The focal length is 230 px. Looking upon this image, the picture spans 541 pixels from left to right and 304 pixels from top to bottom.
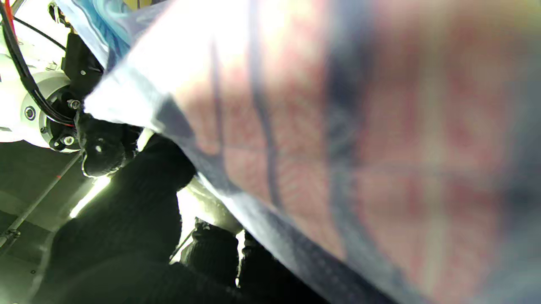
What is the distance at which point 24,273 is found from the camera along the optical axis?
252.8 cm

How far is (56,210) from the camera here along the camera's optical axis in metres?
2.922

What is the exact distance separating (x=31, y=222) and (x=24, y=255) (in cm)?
38.8

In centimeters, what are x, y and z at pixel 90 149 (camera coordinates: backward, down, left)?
(-15.6, -0.8, 12.0)

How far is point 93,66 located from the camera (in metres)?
0.225

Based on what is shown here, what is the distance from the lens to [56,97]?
209 millimetres

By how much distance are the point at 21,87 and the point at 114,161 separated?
0.451 feet

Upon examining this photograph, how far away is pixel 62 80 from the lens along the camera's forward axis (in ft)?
0.710

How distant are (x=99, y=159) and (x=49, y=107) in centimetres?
10.4

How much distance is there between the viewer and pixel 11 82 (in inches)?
8.07

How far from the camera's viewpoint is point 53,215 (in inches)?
112.43

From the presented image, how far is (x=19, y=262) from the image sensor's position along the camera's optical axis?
8.442ft

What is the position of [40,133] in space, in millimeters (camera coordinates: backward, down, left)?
(-210, -26, 207)

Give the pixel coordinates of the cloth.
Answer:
(338, 148)
